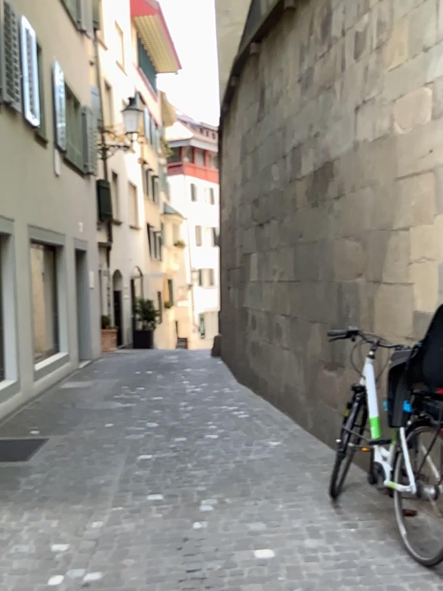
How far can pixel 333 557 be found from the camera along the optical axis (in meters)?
4.13

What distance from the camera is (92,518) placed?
495 cm

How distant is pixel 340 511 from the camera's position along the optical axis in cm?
484

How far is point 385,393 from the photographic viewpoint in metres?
4.61

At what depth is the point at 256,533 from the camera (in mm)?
4540

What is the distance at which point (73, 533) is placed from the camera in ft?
15.3

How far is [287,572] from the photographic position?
13.0 feet

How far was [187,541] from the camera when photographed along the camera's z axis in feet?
14.7
